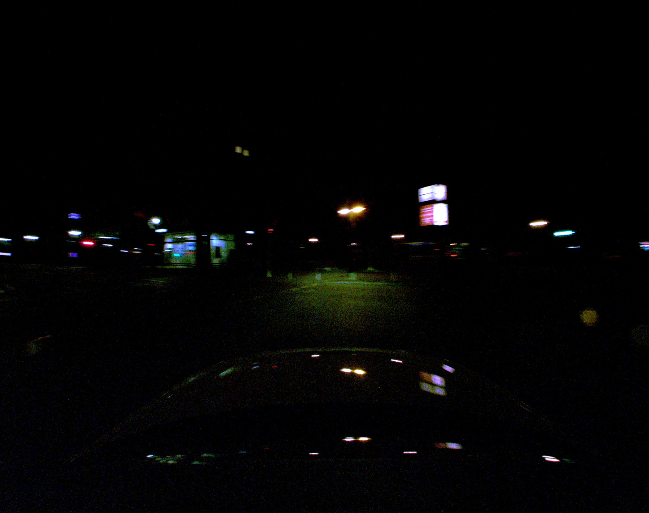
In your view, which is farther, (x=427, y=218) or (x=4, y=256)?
(x=4, y=256)

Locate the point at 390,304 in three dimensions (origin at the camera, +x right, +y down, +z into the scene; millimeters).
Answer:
(1752, 1390, 6939)

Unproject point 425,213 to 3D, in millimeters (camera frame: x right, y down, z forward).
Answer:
(5706, -2438, 14342)

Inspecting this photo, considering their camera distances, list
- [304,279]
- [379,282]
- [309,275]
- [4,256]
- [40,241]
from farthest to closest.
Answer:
[40,241] > [4,256] > [309,275] > [304,279] > [379,282]

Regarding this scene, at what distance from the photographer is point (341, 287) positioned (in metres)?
10.1

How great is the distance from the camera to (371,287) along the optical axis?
9.85 metres

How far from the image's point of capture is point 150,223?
26.4 m

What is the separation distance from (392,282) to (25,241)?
3291 inches

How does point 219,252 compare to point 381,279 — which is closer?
point 381,279

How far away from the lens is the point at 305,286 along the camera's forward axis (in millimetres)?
10371

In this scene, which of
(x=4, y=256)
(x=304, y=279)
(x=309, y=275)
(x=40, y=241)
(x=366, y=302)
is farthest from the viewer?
(x=40, y=241)

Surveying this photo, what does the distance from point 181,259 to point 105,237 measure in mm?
13347

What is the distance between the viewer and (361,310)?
20.7 feet

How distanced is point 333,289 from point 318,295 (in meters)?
1.43

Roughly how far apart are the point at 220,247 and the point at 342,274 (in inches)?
669

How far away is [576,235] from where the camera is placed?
30904 mm

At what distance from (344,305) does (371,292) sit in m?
2.36

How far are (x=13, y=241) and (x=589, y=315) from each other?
86.3m

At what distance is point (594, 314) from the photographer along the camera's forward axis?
18.6ft

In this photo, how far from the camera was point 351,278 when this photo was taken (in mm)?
12011

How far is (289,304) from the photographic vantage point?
6912mm

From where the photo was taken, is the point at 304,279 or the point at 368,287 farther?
the point at 304,279

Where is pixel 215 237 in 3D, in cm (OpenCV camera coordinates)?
(-1255, -197, 2691)
